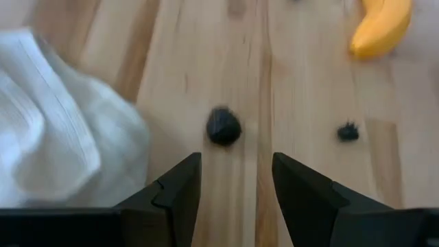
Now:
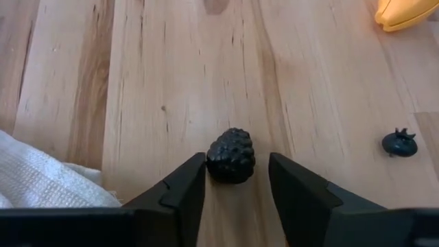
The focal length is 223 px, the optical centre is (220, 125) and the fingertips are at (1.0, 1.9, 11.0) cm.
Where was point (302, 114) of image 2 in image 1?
[284, 104]
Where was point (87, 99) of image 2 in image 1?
[132, 59]
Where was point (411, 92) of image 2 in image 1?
[365, 101]
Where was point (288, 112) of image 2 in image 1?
[274, 101]
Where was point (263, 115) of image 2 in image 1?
[256, 101]
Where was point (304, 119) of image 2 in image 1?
[285, 106]
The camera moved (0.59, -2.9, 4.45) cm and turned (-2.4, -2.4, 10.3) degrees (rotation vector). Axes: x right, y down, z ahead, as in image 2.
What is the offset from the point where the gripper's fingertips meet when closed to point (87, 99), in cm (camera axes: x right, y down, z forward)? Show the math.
In image 1: (132, 59)
Lens distortion: small
Corrected for the turn = (132, 59) rotated by (2.4, 2.4, -10.3) degrees = (131, 66)
Shift in x = 131 − 87 = 44 px
Pixels from centre = 131 − 220 = -89 px
Depth = (focal length × move right − pixels from centre × move ahead) / shift = (223 × 0.59 − (-89) × 4.45) / 44 = (131.57 − (-396.05)) / 44 = 527.62 / 44 = 12.0 cm
Right of the camera = (x − centre x) × depth / focal length = (87 − 220) × 12.0 / 223 = -7.2 cm
Down from the camera = (y − centre y) × depth / focal length = (99 − 125) × 12.0 / 223 = -1.4 cm
Offset = (right, down, depth) − fingertips = (-7.2, -1.4, 12.0) − (1.0, 1.9, 11.0) = (-8.2, -3.3, 1.0) cm
Between the fingers? no
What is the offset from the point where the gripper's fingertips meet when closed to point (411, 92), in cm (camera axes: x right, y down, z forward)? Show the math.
In image 1: (365, 101)
Lens distortion: small
Corrected for the turn = (365, 101) rotated by (2.4, 2.4, -10.3) degrees = (372, 63)
Shift in x = 372 − 411 = -39 px
Pixels from centre = 372 − 220 = 152 px
Depth = (focal length × move right − pixels from centre × move ahead) / shift = (223 × 0.59 − 152 × 4.45) / (-39) = (131.57 − 676.4) / (-39) = -544.83 / (-39) = 14.0 cm
Right of the camera = (x − centre x) × depth / focal length = (411 − 220) × 14.0 / 223 = 12.0 cm
Down from the camera = (y − centre y) × depth / focal length = (92 − 125) × 14.0 / 223 = -2.1 cm
Offset = (right, down, depth) − fingertips = (12.0, -2.1, 14.0) − (1.0, 1.9, 11.0) = (11.0, -4.0, 3.0) cm
Between the fingers? no
